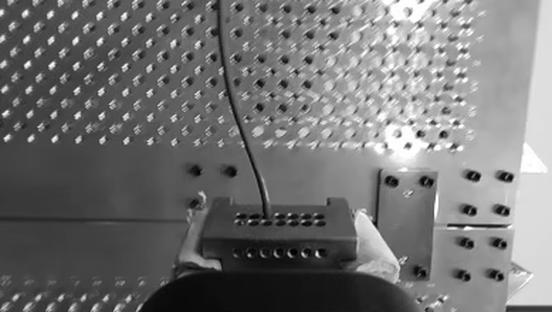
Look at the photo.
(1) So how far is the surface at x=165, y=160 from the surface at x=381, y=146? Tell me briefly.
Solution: About 19 cm.
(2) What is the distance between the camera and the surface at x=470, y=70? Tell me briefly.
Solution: Depth: 37 cm.
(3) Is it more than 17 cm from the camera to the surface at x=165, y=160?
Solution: yep
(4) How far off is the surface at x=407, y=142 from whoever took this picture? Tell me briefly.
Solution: 37 cm or so.
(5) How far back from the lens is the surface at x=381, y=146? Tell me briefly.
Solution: 37 cm or so.
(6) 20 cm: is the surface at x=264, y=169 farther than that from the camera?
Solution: yep
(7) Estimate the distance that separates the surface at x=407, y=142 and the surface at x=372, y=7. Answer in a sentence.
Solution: They're about 12 cm apart.
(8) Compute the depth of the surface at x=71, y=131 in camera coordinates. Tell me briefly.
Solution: About 36 cm.
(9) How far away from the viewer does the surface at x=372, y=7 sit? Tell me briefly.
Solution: Depth: 36 cm.
